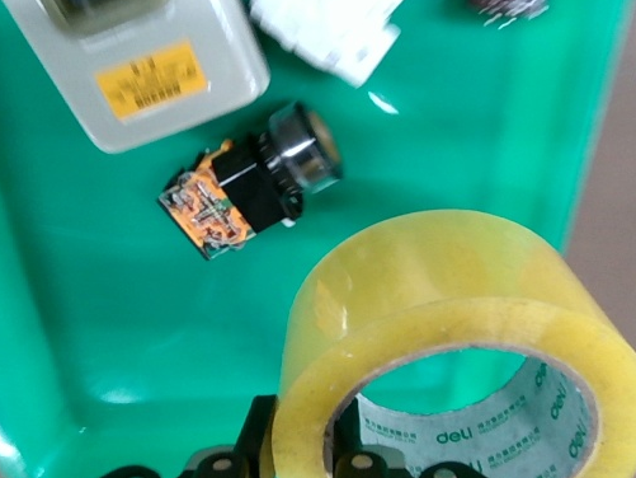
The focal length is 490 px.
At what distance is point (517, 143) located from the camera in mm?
209

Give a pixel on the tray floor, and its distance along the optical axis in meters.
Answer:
(53, 308), 0.240 meters

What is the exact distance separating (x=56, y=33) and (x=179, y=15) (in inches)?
1.34

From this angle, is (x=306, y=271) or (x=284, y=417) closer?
(x=284, y=417)

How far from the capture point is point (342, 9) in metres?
0.155

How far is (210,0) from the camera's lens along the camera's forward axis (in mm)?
137

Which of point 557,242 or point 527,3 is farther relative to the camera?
point 557,242

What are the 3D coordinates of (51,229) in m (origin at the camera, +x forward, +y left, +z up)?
(0.220, 0.117, 0.004)

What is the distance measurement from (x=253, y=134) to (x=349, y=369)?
0.114m

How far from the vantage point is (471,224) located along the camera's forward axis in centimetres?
13.9

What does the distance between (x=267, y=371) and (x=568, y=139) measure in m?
0.185

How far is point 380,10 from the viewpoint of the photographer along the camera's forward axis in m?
0.156

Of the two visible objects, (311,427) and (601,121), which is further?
(601,121)

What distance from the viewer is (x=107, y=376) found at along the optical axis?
0.862 feet

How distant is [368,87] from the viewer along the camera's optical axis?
19.8 cm

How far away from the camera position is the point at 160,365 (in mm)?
261

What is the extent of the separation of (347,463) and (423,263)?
0.170ft

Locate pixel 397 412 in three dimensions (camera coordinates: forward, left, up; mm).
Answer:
(194, -32, -69)
